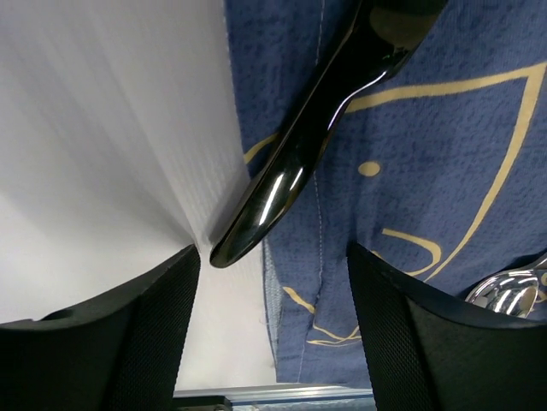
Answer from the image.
Query: Who's closer to the camera, the spot at pixel column 467, row 269 or the spot at pixel column 87, row 45?
Result: the spot at pixel column 87, row 45
Query: What's the distance to the spot at pixel column 161, row 226 from the camera position? Measure in m.
Result: 0.135 m
Query: For this photo, is the spot at pixel column 382, row 376 or the spot at pixel column 312, row 265 closer to the camera?
Result: the spot at pixel column 382, row 376
Query: Depth ordering question: the spot at pixel column 205, row 390 in front of the spot at pixel column 512, row 189 relative to the camera? Write 1 for yes and 0 for no.
Result: 0
